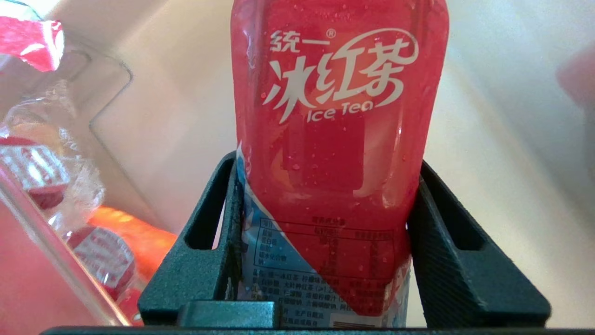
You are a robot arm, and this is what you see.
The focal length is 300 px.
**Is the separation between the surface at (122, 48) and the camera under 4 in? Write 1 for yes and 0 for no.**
0

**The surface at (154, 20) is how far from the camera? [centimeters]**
19.5 cm

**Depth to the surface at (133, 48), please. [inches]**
7.8 in

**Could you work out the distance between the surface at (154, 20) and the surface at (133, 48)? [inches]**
0.9 in

